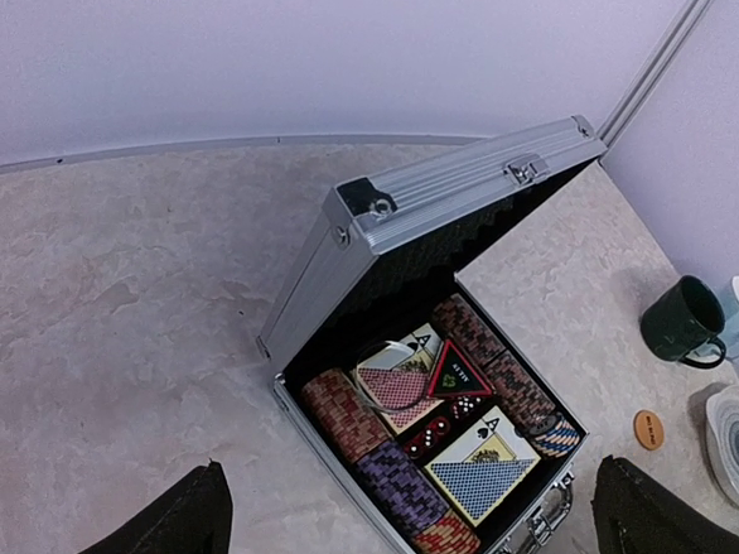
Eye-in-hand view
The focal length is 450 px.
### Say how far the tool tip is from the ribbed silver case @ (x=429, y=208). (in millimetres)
About 111 millimetres straight-line.

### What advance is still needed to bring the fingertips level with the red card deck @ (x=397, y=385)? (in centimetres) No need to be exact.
The red card deck @ (x=397, y=385) is 21 centimetres ahead.

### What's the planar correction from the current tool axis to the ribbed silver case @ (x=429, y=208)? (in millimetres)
The alignment correction needed for the ribbed silver case @ (x=429, y=208) in the gripper's own frame is 9 millimetres right and 33 millimetres up.

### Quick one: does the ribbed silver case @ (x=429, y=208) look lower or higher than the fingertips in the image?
In the image, the ribbed silver case @ (x=429, y=208) appears higher than the fingertips.

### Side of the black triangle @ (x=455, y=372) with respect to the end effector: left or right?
Right, as far as I can tell.

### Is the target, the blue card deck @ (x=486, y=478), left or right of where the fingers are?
For the blue card deck @ (x=486, y=478), it's right.

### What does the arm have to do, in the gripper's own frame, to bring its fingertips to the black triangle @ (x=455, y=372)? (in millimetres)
In the end effector's own frame, reaching the black triangle @ (x=455, y=372) takes a move of 44 millimetres right, 155 millimetres down and 236 millimetres forward.

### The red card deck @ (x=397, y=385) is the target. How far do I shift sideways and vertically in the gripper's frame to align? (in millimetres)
The sideways and vertical offset from the gripper's axis to the red card deck @ (x=397, y=385) is 6 millimetres left and 150 millimetres down.

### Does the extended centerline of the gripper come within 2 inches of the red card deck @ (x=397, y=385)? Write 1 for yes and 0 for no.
0

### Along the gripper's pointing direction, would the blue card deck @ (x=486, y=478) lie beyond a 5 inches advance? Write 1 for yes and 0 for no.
1

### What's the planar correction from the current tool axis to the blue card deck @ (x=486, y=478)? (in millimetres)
To line the gripper up with the blue card deck @ (x=486, y=478) in its own frame, it should move 65 millimetres right and 207 millimetres down.

